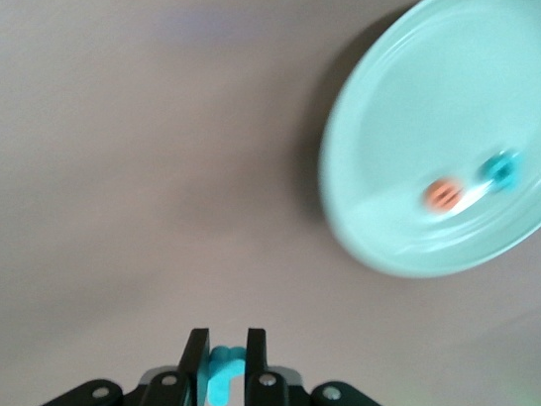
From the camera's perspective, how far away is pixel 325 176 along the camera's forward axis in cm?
23.5

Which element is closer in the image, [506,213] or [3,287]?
[3,287]

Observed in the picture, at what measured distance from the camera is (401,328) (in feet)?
1.157

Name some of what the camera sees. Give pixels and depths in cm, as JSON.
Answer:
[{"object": "green plate", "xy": [401, 103], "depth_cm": 24.9}]

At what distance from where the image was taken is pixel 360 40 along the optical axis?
22.9cm

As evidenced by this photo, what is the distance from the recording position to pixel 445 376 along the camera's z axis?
0.401m

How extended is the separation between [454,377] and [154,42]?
42.3 cm

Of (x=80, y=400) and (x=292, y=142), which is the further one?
(x=292, y=142)

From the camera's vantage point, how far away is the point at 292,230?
0.918 feet

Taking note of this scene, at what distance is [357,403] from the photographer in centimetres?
10.5

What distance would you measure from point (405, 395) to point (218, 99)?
1.188ft

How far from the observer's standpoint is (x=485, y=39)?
0.240 meters

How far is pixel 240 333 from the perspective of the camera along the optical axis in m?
0.317

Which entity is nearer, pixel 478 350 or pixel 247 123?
pixel 247 123

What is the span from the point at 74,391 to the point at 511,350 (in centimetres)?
43.4

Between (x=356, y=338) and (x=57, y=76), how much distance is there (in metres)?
0.307

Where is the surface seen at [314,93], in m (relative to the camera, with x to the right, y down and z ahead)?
(0.027, -0.067, 0.237)

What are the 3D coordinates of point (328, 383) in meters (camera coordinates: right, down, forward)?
(0.017, 0.054, 0.113)
